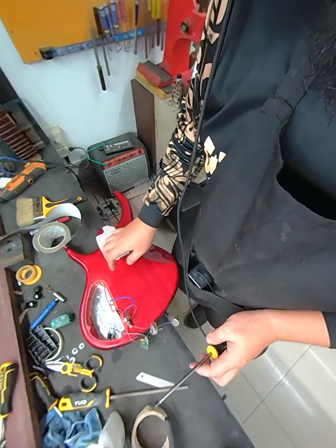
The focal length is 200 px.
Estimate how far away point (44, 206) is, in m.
0.717
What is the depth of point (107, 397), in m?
0.474
